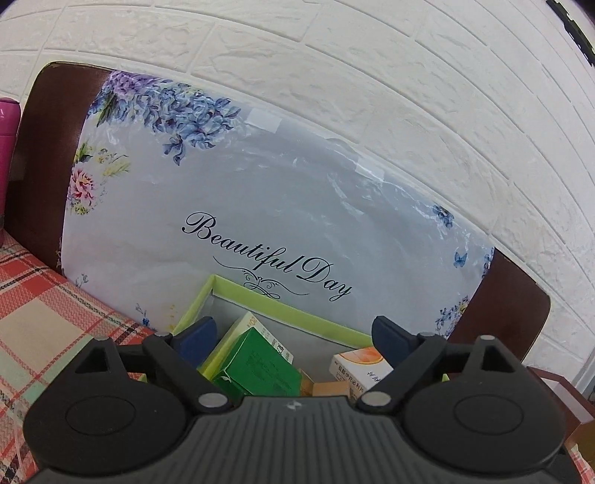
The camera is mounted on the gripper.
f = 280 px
- 3D distance between pixel (139, 226) and the green box at (260, 367): 0.181 metres
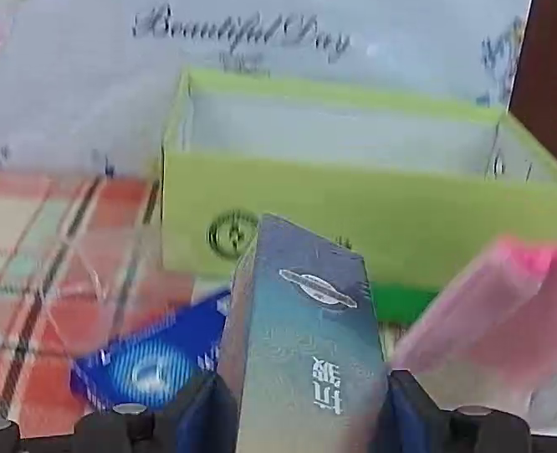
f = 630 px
- 3D distance between pixel (239, 245) and the open green box at (361, 202): 0.080 metres
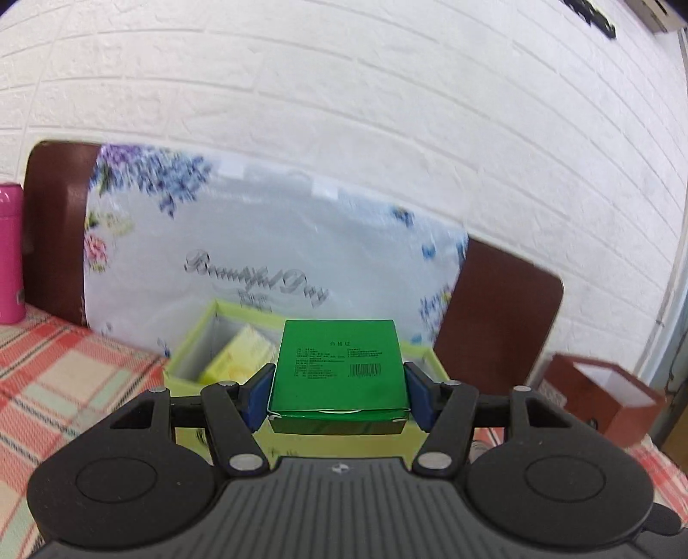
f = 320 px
- 3D distance between the flowered plastic bag at (267, 241) and the brown open box at (602, 391): 0.518 metres
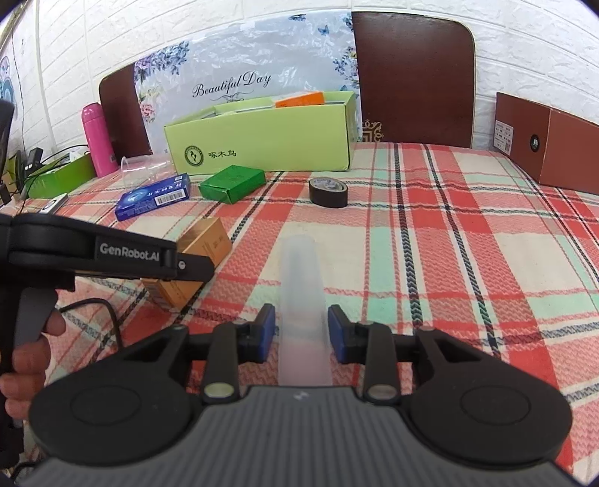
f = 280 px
- 3D distance between the translucent white tube at (301, 270) and pixel (498, 303): 0.141 metres
